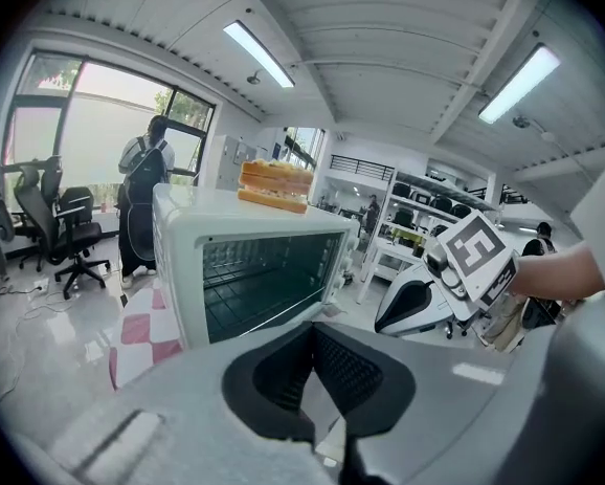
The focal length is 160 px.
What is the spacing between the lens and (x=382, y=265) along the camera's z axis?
2.746 meters

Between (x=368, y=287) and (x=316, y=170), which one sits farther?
(x=316, y=170)

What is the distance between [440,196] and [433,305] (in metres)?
2.761

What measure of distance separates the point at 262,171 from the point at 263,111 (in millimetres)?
4341

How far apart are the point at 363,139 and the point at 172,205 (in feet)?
15.953

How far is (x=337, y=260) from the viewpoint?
0.399 metres

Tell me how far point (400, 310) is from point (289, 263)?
351mm

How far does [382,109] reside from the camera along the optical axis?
6.639 ft

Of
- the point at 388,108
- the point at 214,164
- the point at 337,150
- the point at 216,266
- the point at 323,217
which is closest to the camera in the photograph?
the point at 323,217

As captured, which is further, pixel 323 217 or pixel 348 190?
pixel 348 190

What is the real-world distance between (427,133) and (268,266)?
3.541 m

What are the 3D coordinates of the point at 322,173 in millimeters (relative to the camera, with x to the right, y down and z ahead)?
(579, -2004, 4335)

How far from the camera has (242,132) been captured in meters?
3.054

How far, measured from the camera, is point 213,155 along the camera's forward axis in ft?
8.578

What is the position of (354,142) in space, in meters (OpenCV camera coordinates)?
(1.408, -2.760, 3.823)

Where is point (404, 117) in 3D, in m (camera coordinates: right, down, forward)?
(1.725, -2.155, 1.988)

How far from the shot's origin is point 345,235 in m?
0.378

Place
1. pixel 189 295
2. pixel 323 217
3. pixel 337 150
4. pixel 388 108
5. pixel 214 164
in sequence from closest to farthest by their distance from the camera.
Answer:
pixel 189 295, pixel 323 217, pixel 388 108, pixel 214 164, pixel 337 150

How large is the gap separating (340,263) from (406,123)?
3.271 metres

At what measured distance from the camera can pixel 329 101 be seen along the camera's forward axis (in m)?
2.187

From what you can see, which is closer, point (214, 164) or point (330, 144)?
point (214, 164)

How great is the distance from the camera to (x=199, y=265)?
12.4 centimetres

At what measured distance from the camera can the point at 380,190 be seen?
3775 mm
